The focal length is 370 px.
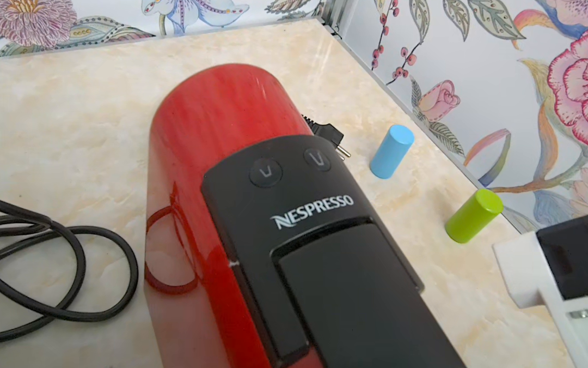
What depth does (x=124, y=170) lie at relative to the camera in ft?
1.18

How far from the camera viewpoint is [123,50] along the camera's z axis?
46.0 cm

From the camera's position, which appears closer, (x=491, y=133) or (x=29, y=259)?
(x=29, y=259)

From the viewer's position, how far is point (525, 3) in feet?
1.47

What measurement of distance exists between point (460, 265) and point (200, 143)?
13.45 inches

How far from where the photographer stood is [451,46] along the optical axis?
53.3 centimetres

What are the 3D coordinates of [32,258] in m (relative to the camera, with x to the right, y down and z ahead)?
(-0.212, 0.056, 0.289)

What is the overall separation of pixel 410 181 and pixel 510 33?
0.707 feet

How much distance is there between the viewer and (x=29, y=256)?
0.29 meters

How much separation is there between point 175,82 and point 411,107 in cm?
38.2

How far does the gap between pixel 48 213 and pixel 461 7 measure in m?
0.54

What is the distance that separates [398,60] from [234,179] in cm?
55.6

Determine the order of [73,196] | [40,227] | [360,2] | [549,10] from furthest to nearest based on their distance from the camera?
[360,2] → [549,10] → [73,196] → [40,227]

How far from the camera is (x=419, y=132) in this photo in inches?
20.25

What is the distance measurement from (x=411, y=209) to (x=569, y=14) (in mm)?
264

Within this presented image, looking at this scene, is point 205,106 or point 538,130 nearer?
point 205,106

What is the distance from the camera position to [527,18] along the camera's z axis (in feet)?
1.47

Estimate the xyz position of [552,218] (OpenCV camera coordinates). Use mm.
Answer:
(336, 42, 488)

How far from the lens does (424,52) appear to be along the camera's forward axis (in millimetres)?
572

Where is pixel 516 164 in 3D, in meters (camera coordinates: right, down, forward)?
(0.300, -0.024, 0.506)

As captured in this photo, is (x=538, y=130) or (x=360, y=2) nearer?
(x=538, y=130)

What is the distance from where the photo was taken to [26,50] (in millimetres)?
445

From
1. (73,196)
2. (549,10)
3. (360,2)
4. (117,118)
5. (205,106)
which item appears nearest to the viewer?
(205,106)
